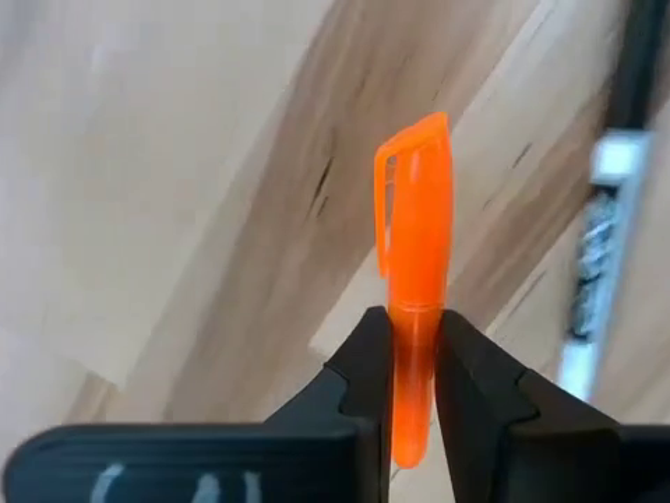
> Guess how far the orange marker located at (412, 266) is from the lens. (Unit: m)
0.088m
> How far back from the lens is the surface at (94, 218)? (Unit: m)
0.140m
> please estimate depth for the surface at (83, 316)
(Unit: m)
0.150m
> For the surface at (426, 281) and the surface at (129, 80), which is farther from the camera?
the surface at (129, 80)
